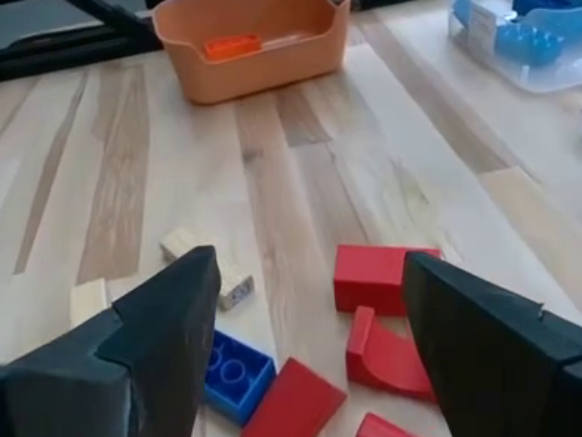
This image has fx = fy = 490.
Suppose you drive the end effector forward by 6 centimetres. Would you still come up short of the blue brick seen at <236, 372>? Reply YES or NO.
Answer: YES
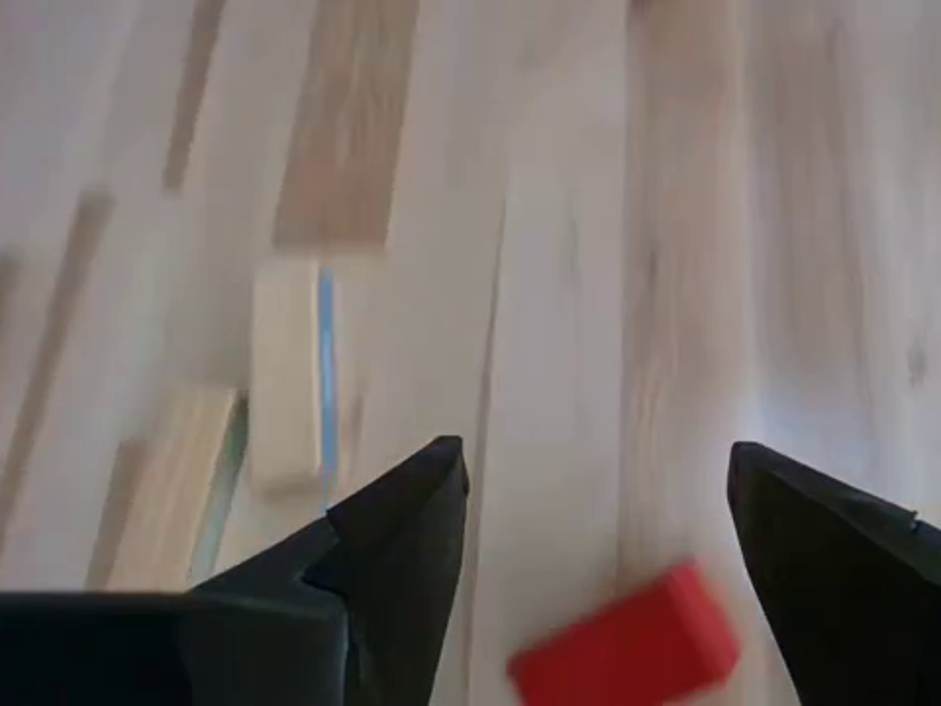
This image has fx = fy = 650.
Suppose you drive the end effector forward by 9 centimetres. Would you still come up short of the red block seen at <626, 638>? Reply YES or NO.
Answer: NO
